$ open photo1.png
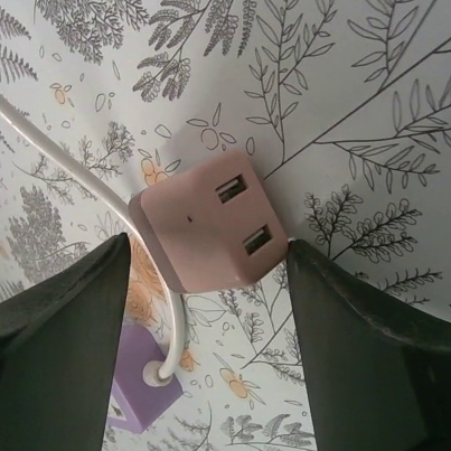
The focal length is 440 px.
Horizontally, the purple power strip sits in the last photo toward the left.
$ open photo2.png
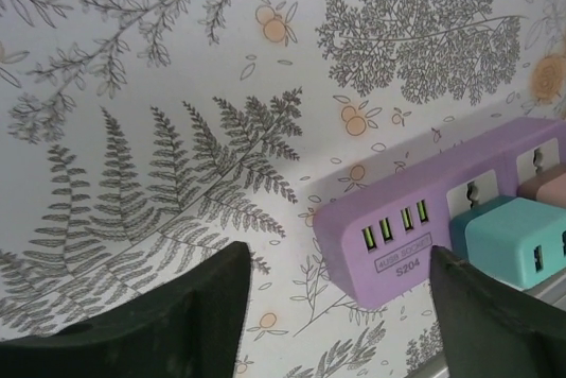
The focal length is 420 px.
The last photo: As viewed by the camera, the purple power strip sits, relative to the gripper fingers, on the right.
